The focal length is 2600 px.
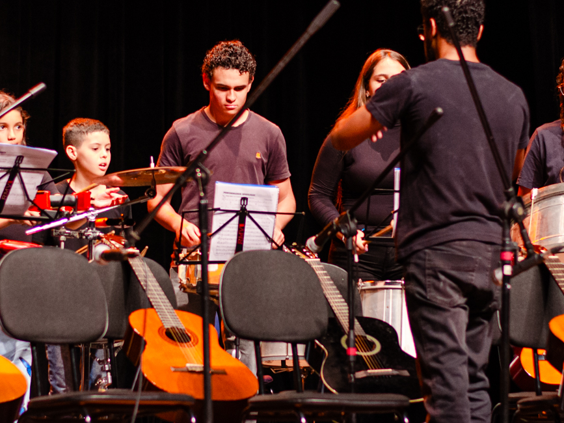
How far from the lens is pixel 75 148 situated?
11.4 m

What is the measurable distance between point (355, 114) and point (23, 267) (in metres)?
1.38

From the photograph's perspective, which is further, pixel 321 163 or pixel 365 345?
pixel 321 163

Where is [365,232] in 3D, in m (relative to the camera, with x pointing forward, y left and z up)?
(10.33, -0.33, -0.08)

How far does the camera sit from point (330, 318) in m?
9.36

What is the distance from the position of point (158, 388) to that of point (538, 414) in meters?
1.48

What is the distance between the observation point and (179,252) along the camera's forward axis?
10.5 metres

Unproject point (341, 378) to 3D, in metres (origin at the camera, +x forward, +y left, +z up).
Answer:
(8.77, -0.20, -0.56)

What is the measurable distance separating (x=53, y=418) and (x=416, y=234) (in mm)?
1242

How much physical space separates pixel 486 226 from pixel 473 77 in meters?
0.47

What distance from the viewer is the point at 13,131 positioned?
11.0 meters

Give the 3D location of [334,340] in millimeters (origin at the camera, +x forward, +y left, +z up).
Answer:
(9098, -182, -450)

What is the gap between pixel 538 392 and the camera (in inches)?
358

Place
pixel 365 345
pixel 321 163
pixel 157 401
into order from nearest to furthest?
pixel 157 401, pixel 365 345, pixel 321 163

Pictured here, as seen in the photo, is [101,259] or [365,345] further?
[365,345]

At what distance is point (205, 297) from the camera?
684cm

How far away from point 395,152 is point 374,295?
695 millimetres

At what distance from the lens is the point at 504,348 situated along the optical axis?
717cm

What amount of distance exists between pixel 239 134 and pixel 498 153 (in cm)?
353

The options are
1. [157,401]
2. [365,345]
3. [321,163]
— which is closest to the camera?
[157,401]

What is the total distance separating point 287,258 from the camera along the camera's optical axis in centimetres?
911

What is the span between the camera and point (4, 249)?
10.5 m
